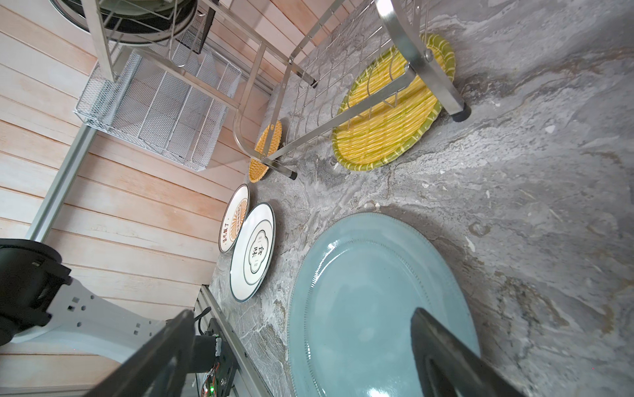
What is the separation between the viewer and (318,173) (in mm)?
406

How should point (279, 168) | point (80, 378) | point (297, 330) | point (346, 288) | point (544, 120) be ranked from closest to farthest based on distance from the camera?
1. point (544, 120)
2. point (346, 288)
3. point (297, 330)
4. point (279, 168)
5. point (80, 378)

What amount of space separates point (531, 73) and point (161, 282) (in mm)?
901

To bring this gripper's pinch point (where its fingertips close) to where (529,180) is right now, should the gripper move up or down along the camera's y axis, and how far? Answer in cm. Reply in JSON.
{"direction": "up", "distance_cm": 6.1}

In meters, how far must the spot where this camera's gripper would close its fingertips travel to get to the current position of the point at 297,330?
0.23

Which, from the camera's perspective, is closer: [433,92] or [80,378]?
[433,92]

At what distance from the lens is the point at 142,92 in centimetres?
64.0

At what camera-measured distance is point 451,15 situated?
274mm

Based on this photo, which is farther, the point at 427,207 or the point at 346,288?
the point at 346,288

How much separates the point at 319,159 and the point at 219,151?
51.4 centimetres

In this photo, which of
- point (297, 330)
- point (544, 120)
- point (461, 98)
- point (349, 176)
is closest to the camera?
point (544, 120)

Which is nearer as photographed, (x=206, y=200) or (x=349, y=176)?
(x=349, y=176)

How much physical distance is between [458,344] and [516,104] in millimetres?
215

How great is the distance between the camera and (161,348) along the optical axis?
0.07 m

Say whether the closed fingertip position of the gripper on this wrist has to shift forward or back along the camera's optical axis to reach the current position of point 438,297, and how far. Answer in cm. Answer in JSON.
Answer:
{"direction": "forward", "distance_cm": 8.0}

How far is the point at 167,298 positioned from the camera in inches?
28.33

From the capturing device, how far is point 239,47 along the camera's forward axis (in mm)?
761

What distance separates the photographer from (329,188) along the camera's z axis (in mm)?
364

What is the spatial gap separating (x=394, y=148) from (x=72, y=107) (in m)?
0.82

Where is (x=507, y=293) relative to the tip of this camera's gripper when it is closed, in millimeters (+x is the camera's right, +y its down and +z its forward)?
(146, 15, 62)

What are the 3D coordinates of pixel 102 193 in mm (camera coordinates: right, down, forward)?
(-566, -4, 633)

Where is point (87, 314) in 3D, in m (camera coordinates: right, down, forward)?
(-0.284, 0.149, 0.294)

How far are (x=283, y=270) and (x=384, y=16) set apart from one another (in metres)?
0.35

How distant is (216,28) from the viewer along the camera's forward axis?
2.359ft

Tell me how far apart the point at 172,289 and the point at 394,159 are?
0.78 meters

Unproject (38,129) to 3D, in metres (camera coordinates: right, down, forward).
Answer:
(-0.672, -0.156, 0.566)

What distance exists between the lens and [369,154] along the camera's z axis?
29.4 cm
